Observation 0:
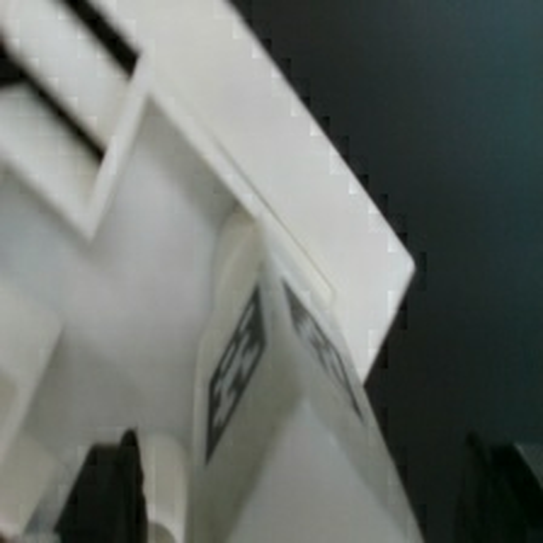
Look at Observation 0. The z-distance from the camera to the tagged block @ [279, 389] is 66 mm.
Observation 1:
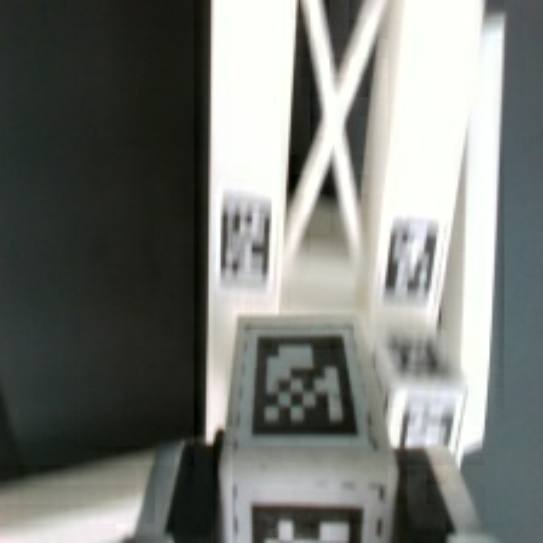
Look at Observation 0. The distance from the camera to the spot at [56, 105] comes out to 128 mm.
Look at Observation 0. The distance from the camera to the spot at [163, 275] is 144 mm.
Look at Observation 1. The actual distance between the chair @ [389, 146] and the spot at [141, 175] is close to 159 mm.
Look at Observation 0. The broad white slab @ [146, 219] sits 139 mm from the camera.
